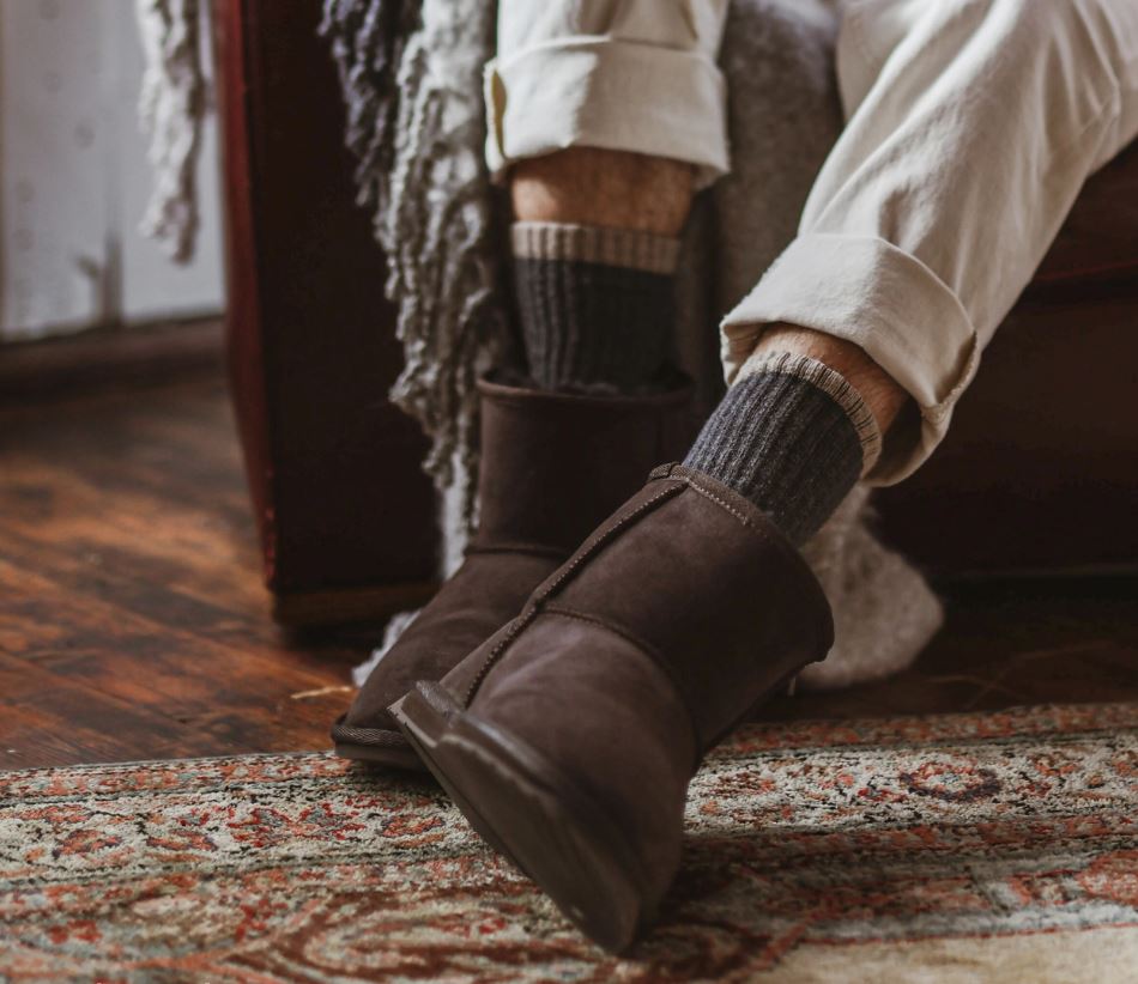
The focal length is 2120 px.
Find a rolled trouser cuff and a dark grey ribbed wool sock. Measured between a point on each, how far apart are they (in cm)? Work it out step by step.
Rolled trouser cuff: pixel (871, 322), depth: about 129.9 cm
Dark grey ribbed wool sock: pixel (790, 442), depth: about 128.9 cm
Offset in the image plane: about 9.0 cm
Depth offset = 129.9 - 128.9 = 1.0 cm
Straight-line distance = sqrt(offset in the image plane^2 + depth offset^2) = sqrt(9.0^2 + 1.0^2) = 9.1 cm
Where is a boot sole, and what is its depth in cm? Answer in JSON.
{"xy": [530, 817], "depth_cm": 114.4}
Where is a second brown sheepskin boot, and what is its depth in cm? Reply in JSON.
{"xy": [619, 694], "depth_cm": 119.8}
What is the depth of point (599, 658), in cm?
121.5
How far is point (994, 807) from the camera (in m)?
1.357
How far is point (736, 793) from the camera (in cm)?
137.6
